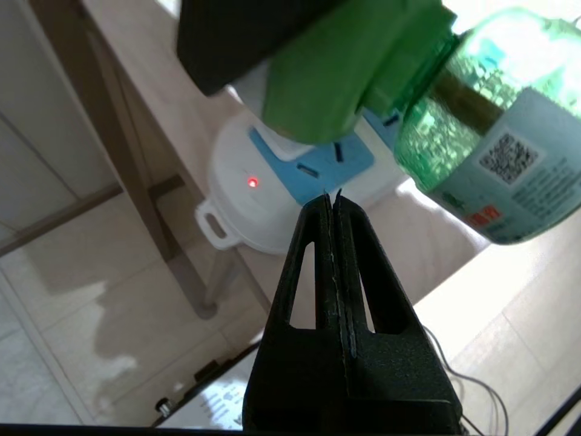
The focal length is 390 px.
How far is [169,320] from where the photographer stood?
814 millimetres

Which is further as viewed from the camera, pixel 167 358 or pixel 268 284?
pixel 167 358

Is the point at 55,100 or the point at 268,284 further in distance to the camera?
the point at 55,100

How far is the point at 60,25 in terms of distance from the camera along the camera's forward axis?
0.186 m

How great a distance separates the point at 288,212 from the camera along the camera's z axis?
0.166 m

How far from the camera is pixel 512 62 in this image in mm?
83

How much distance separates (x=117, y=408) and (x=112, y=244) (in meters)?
0.328

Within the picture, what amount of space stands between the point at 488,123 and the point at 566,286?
1.302m

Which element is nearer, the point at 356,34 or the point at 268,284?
the point at 356,34

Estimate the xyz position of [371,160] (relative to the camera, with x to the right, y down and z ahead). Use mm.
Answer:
(38, -27, 181)

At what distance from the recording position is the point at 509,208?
0.090 metres

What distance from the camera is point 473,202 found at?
0.312ft

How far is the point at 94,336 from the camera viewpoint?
76.7 centimetres

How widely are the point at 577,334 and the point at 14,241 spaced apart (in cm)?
141.7

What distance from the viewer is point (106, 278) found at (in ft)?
2.614

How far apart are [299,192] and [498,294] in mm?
1073

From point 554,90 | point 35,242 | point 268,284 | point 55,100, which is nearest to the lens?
point 554,90

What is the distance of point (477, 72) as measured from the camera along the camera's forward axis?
0.086m

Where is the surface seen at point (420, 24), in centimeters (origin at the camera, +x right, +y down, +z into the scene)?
(2.9, -4.3, 8.6)

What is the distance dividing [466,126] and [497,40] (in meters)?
0.020

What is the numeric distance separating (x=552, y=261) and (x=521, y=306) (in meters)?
0.183

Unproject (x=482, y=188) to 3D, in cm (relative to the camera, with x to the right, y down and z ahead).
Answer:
(4.5, -0.7, 9.1)

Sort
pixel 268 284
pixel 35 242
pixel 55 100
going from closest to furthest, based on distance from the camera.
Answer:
pixel 268 284 → pixel 55 100 → pixel 35 242
